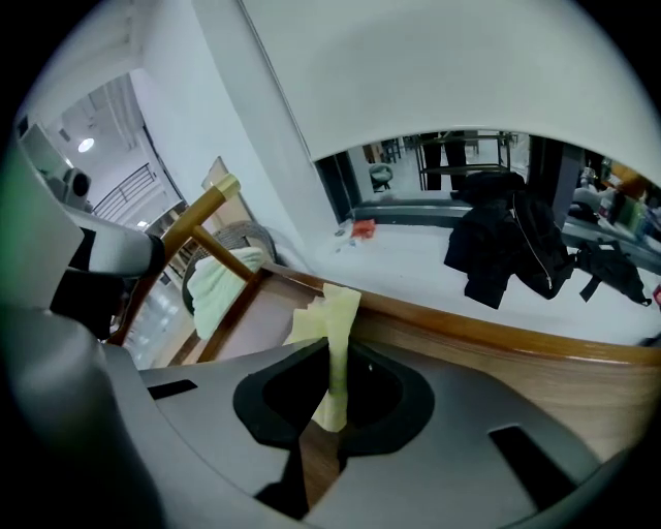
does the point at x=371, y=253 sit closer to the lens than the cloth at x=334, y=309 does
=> No.
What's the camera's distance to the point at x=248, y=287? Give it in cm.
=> 20.3
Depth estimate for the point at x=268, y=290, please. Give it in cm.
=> 19.3
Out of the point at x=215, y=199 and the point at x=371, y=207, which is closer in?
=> point at x=215, y=199
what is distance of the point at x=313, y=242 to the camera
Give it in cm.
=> 70.2
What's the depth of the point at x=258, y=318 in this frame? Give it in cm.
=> 16.8
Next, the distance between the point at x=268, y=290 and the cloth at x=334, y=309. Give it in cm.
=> 11.9
